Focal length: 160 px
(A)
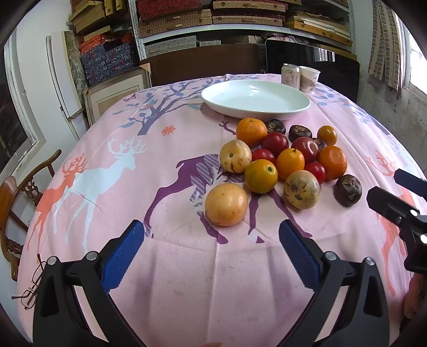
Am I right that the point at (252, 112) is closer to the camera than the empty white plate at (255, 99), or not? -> yes
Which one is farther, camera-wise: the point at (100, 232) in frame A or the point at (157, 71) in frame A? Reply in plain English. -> Looks like the point at (157, 71) in frame A.
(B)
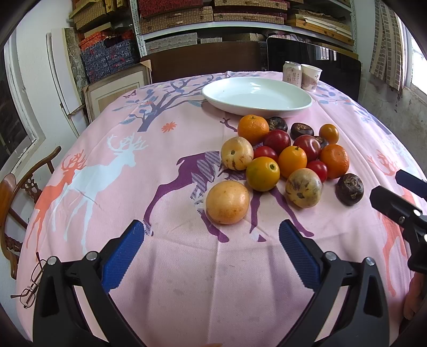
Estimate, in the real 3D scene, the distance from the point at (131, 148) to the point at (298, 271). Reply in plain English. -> Looks like 0.295 metres.
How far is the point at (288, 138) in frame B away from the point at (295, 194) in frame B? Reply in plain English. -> Looks like 0.085 metres.
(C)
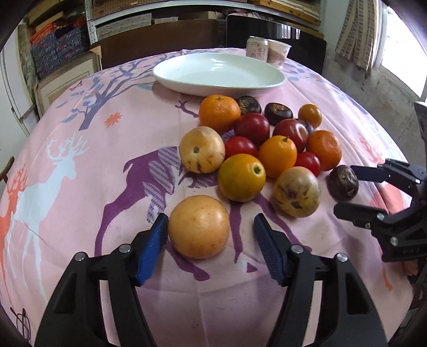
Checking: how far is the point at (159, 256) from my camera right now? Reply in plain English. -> It's 0.107 metres away.
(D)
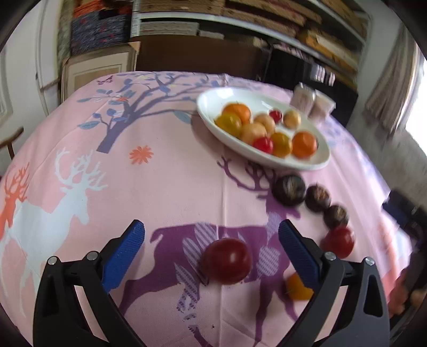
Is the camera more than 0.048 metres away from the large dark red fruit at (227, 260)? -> yes
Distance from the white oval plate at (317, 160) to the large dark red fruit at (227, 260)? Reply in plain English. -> Straight line: 0.229 metres.
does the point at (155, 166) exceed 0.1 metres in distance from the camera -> yes
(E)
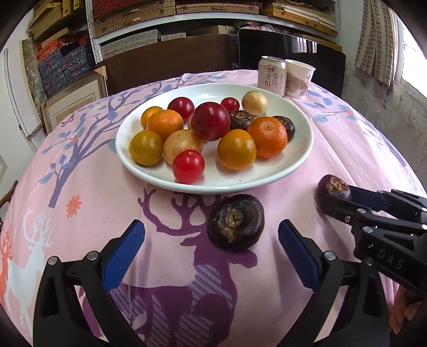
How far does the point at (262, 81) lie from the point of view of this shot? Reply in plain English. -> Looks like 0.300 metres.
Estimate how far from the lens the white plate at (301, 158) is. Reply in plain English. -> Around 0.133 metres.
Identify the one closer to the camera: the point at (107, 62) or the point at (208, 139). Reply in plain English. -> The point at (208, 139) is closer.
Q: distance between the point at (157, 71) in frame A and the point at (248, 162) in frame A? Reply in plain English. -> My estimate is 1.198 metres.
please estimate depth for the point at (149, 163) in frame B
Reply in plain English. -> About 0.234 metres.
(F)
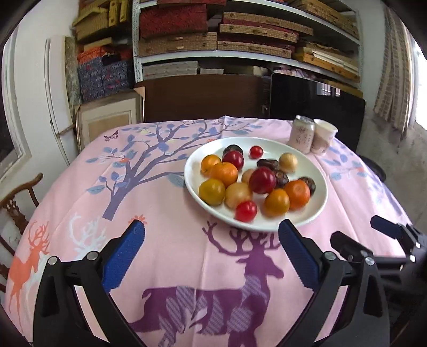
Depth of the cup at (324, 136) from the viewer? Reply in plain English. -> The cup at (324, 136) sits about 0.343 metres away.
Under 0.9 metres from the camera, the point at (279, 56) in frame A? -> no
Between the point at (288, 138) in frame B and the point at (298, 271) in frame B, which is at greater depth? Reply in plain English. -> Looks like the point at (288, 138) in frame B.
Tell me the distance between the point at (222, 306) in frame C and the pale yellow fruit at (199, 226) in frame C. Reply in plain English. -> roughly 0.061 metres
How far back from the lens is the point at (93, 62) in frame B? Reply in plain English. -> 0.893 metres, roughly.
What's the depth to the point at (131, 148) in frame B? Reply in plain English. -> That's 0.269 metres.
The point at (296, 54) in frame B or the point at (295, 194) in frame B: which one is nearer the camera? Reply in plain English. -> It looks like the point at (295, 194) in frame B is nearer.
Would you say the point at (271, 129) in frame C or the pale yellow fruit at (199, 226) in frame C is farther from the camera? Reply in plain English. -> The point at (271, 129) in frame C, I'd say.
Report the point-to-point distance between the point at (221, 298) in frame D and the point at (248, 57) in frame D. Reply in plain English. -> Straight line: 1.207 metres.
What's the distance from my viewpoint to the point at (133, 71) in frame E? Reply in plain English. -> Roughly 0.798 metres from the viewpoint.
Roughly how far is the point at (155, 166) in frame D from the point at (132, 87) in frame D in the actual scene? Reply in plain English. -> Best guess: 0.285 metres.
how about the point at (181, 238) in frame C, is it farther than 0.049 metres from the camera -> yes
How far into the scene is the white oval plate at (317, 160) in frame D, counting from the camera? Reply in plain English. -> The depth is 0.234 metres.
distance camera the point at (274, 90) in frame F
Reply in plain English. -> Estimated at 0.912 metres.
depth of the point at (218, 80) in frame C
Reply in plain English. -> It's 0.282 metres away.
